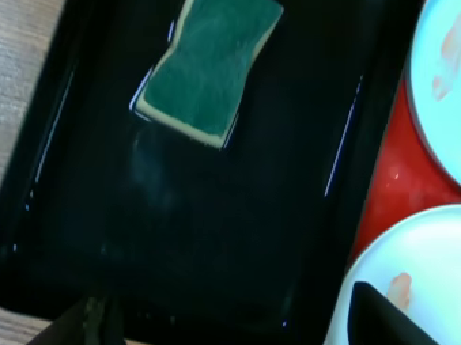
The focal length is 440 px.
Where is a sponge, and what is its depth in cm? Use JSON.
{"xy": [211, 57], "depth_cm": 24.2}
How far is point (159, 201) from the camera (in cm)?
26.3
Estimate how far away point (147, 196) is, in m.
0.262
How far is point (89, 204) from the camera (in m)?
0.255
